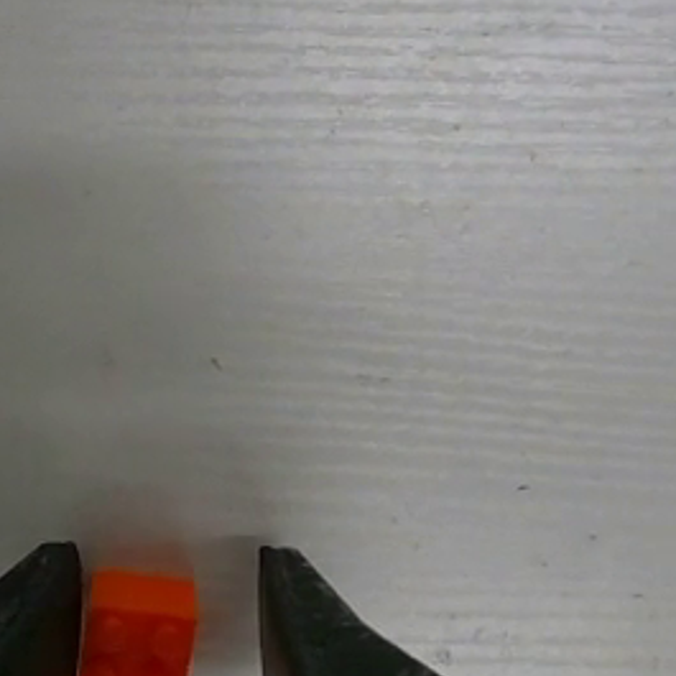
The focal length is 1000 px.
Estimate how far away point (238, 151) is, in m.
0.137
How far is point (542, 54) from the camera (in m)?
0.135
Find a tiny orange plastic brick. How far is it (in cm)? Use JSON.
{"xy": [139, 616], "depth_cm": 14.1}
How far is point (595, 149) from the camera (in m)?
0.138
